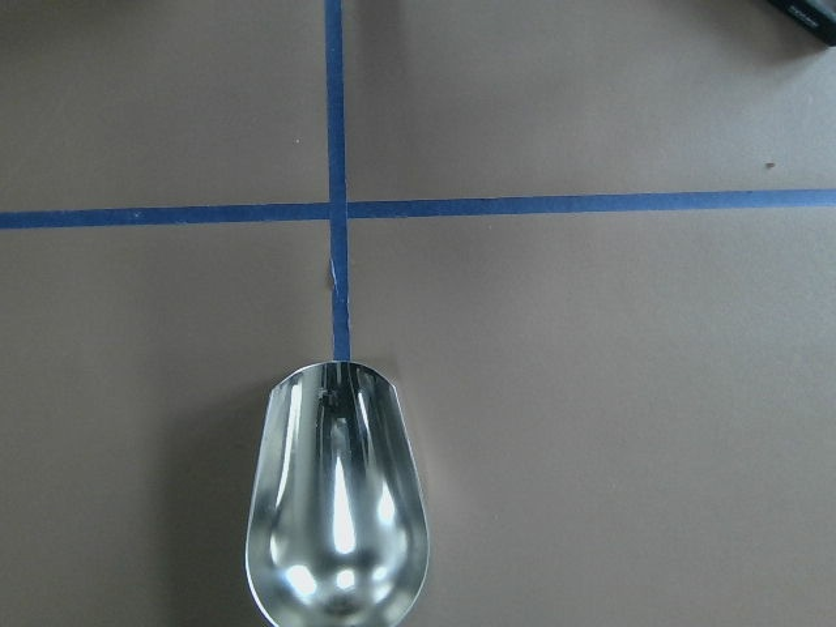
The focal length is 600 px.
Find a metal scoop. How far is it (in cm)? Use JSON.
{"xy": [337, 510], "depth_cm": 33.6}
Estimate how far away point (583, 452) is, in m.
0.363
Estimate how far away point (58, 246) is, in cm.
35.6
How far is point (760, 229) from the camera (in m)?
0.363
